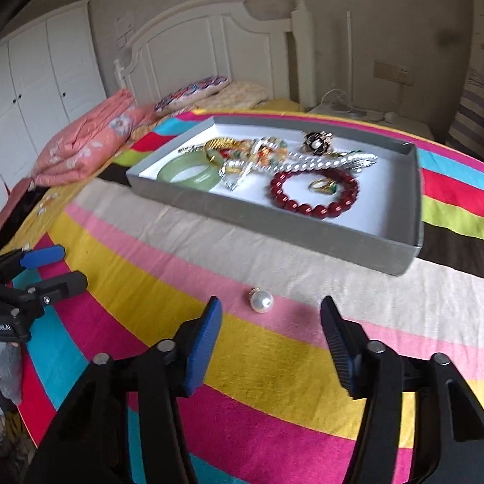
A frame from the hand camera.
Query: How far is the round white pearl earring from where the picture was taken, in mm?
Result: 129
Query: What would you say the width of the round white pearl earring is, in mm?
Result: 14
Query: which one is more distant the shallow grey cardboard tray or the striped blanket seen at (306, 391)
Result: shallow grey cardboard tray
